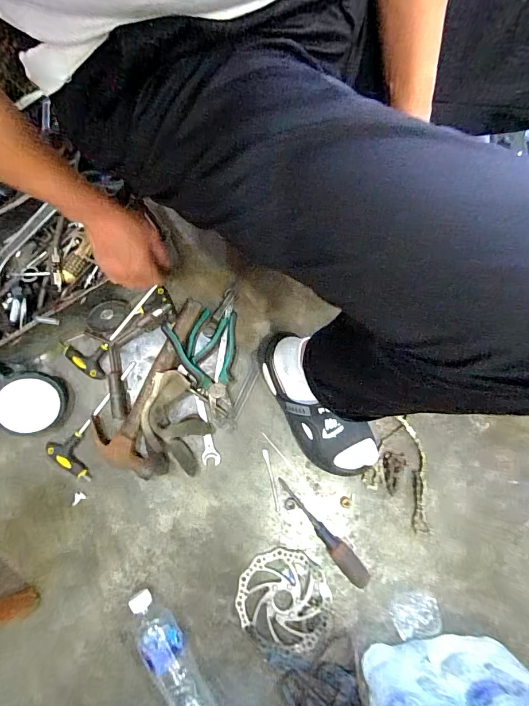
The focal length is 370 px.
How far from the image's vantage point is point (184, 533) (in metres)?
0.64

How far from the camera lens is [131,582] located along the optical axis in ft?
2.05

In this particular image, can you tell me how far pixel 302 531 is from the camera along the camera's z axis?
645 millimetres

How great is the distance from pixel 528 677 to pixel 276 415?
516 mm

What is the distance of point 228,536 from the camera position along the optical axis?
0.64 meters

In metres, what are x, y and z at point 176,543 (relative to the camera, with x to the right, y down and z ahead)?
(-0.150, 0.326, 0.640)

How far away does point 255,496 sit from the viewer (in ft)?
2.15

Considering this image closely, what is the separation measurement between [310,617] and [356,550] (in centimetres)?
12.9

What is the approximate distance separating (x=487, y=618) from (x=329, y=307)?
59.5 centimetres

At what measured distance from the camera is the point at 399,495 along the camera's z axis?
2.167 ft

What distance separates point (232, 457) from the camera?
665 millimetres

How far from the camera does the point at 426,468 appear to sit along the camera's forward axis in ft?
2.19

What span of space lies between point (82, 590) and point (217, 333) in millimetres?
486

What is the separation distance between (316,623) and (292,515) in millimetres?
169

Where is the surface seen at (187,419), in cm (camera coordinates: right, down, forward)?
(-13.8, 12.0, 67.4)

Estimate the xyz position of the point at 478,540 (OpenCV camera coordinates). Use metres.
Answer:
(0.376, 0.330, 0.660)

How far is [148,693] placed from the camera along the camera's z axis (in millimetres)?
596

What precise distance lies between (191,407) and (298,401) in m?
0.20
